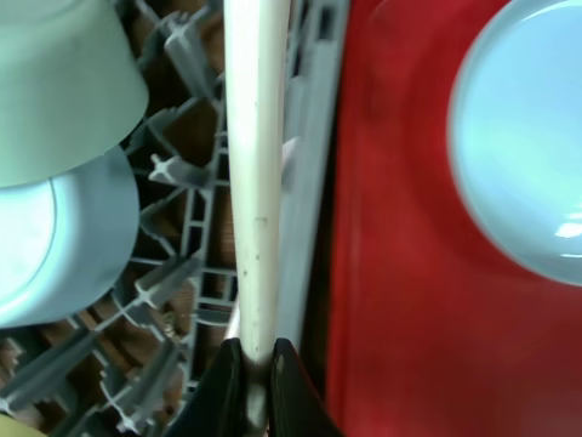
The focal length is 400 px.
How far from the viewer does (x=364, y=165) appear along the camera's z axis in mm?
248

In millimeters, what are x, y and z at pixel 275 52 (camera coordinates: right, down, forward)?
(-3, -29, 70)

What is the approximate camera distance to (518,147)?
10.00 inches

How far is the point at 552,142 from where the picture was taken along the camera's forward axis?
0.255 m

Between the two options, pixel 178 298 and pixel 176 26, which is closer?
pixel 176 26

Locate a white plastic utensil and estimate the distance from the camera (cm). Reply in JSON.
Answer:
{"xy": [258, 182], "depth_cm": 7.8}

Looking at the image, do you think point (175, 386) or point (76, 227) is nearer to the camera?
point (76, 227)

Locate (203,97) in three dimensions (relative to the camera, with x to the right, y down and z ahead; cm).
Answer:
(-5.2, -7.1, 22.9)

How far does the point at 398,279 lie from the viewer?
0.253 m

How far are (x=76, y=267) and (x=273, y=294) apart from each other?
11.0cm

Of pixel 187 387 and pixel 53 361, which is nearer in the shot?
pixel 53 361

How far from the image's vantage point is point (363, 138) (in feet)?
0.811

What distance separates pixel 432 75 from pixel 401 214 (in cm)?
8.7

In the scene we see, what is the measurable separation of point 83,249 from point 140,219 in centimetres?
5.2

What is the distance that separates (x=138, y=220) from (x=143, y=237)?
3.5 cm

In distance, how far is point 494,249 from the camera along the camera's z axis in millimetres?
257

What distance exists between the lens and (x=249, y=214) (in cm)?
8.0

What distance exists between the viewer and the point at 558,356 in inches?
10.39
